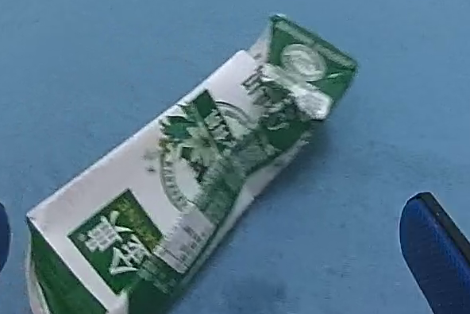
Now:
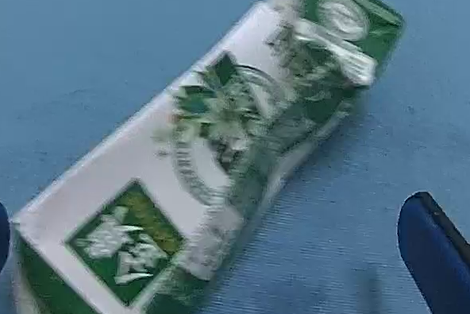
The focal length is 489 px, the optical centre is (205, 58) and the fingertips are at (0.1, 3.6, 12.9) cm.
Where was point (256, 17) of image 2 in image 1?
[236, 62]
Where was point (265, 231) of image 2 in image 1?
[235, 238]
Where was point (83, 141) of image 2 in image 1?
[86, 160]
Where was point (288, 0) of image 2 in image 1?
[265, 48]
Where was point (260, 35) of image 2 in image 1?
[237, 77]
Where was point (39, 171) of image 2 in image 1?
[49, 184]
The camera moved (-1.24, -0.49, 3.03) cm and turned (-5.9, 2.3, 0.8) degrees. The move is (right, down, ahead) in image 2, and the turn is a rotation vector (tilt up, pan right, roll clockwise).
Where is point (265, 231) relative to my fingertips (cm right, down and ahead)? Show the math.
Match in image 1: (235, 238)
Lens distortion: small
Without the rotation = (235, 238) rotated by (5.9, -2.3, -0.8) degrees = (217, 182)
Shift in y = 182 - 231 = -49 px
Pixels from centre = 182 - 58 = 124 px
Depth = (focal length * move down - pixels from centre * move ahead) / shift = (489 * (-0.49) - 124 * 3.03) / (-49) = (-239.61 - 375.72) / (-49) = -615.33 / (-49) = 12.6 cm
Right of the camera ≈ 1.6 cm
Down from the camera ≈ 4.7 cm
Offset = (right, down, depth) - fingertips = (1.6, 4.7, 12.6) - (0.1, 3.6, 12.9) = (1.5, 1.1, -0.3) cm
Would the fingertips close on that exact spot? yes
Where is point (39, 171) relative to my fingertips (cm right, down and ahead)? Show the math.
Match in image 1: (49, 184)
Lens distortion: too large to triangulate
Estimated depth ≈ 15.1 cm
Right of the camera ≈ -5.5 cm
Down from the camera ≈ 3.7 cm
Offset = (right, down, depth) - fingertips = (-5.5, 3.7, 15.1) - (0.1, 3.6, 12.9) = (-5.6, 0.1, 2.2) cm
Would the fingertips close on that exact spot? no
